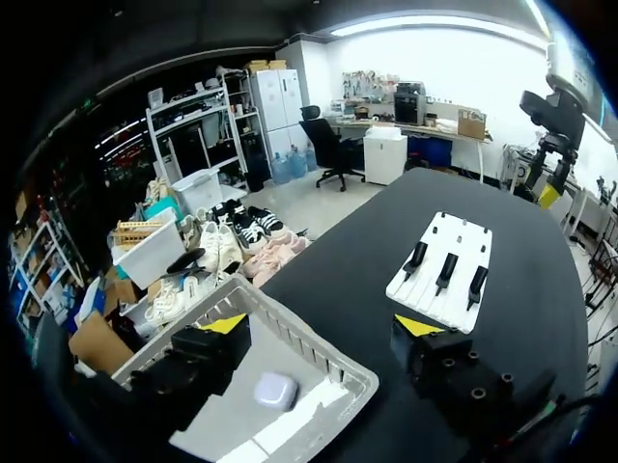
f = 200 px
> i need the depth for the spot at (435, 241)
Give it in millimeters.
376 mm
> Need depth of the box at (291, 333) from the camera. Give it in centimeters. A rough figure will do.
22 cm
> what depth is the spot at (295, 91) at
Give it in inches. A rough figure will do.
109 in
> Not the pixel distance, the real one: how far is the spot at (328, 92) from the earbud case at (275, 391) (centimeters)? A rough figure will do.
425 cm
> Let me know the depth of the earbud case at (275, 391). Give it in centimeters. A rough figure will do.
19 cm
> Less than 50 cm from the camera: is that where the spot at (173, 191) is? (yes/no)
No
